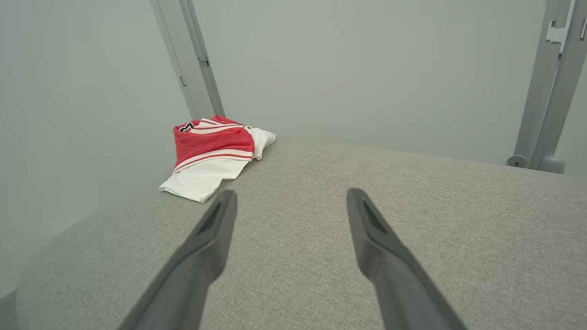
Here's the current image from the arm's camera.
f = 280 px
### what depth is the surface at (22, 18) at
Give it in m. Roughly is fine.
Approx. 0.58 m.

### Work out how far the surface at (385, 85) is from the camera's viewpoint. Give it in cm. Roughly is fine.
Approx. 65 cm.

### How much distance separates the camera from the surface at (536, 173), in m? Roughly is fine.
Approx. 0.33 m.

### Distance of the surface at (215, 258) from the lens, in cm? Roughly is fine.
Approx. 8 cm.

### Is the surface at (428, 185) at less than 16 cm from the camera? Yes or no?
No.

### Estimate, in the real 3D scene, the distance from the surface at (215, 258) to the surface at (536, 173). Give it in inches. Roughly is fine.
Approx. 16 in.

